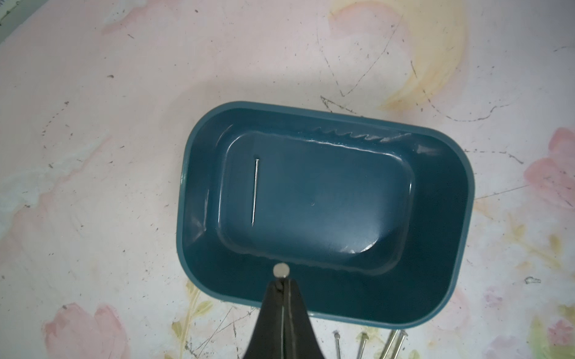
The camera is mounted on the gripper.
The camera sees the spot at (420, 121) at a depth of 0.232 m.
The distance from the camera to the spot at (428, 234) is 0.209 m.
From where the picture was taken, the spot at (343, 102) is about 0.231 m away.
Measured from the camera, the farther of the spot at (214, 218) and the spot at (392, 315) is the spot at (214, 218).
